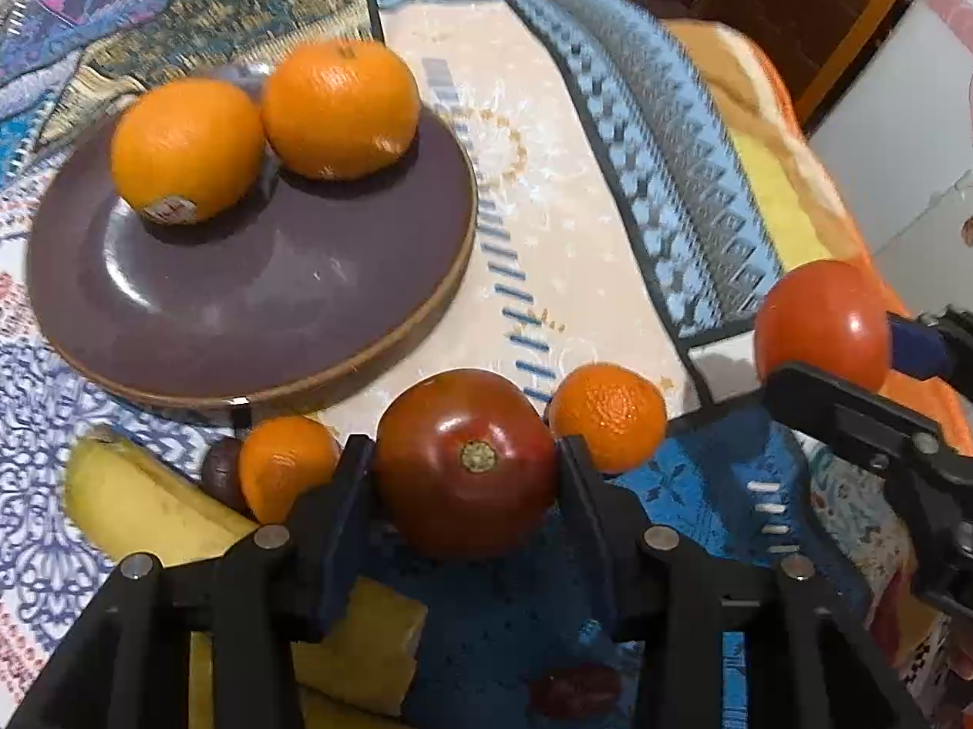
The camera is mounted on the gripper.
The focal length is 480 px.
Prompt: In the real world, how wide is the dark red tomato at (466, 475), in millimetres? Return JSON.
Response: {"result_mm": 44}

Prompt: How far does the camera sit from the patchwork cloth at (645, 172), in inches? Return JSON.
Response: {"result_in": 8.3}

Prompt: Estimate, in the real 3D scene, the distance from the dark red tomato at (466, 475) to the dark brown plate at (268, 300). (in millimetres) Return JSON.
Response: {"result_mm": 101}

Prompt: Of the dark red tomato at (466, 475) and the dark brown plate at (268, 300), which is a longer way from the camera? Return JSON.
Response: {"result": "dark brown plate"}

